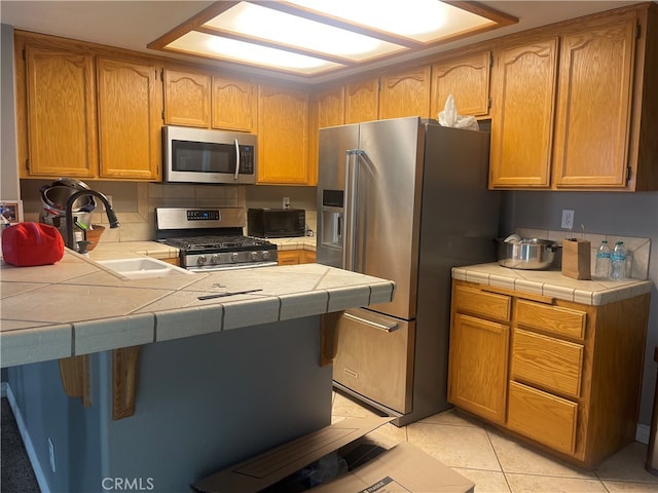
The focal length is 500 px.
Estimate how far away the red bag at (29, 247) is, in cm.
164.9
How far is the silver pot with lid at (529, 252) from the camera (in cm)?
282.9
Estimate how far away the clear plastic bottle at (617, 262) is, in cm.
268.4
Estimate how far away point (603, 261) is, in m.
2.75
